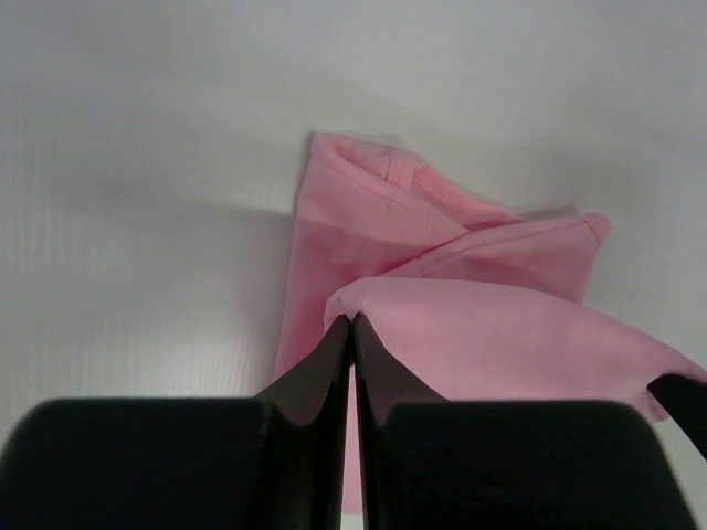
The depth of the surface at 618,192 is 0.31 metres.
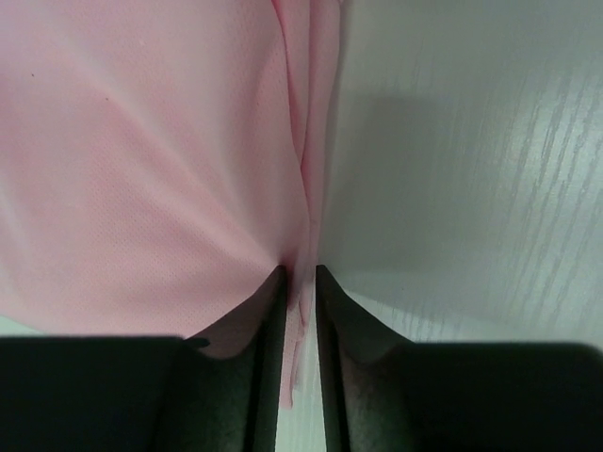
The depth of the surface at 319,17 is 0.11 metres.
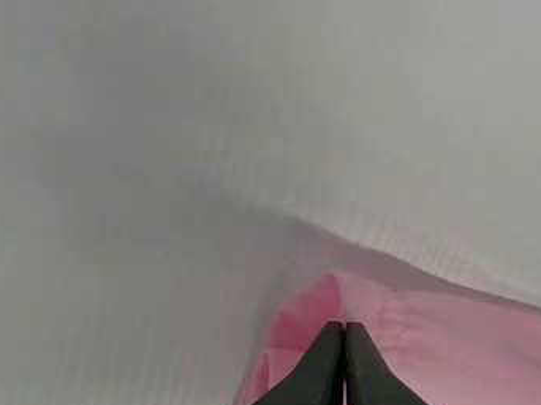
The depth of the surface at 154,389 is 0.20 metres.
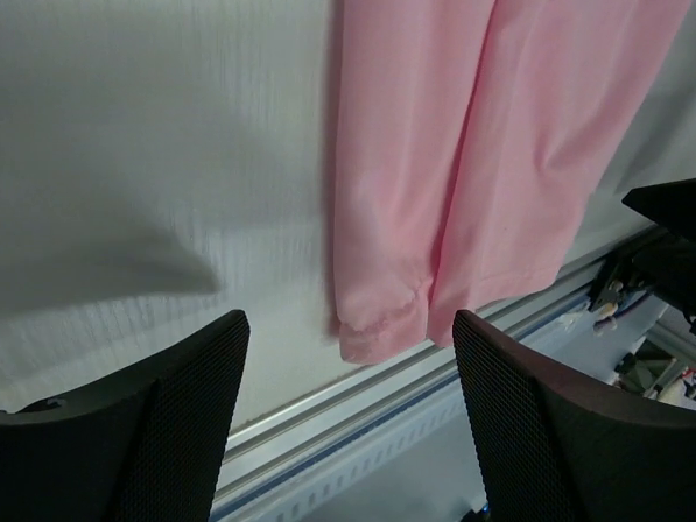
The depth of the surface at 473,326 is 0.13 metres.
